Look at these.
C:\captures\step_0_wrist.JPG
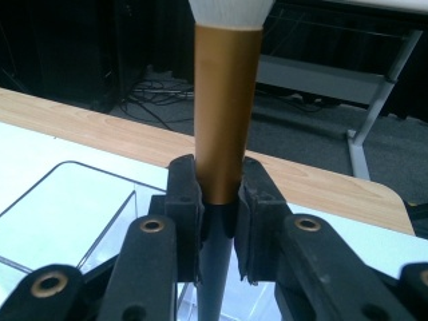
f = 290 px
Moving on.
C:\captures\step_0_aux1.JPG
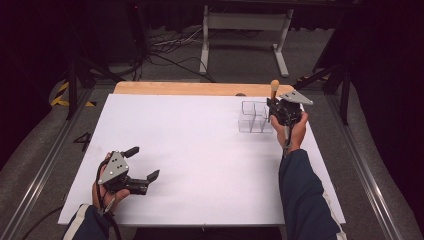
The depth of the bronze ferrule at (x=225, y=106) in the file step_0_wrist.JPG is 74 millimetres.
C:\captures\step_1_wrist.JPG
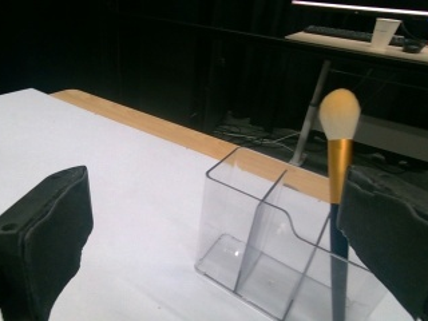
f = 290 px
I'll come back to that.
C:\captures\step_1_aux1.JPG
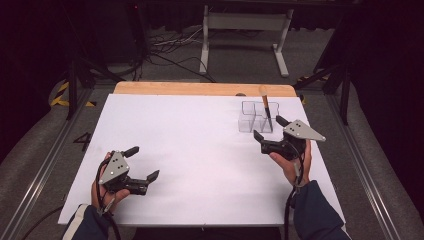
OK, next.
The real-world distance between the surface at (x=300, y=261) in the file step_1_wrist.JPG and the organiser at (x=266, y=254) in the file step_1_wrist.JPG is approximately 23 millimetres.
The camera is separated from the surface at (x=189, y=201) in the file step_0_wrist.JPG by 77 millimetres.
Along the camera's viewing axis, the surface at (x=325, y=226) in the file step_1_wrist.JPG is 232 millimetres out.
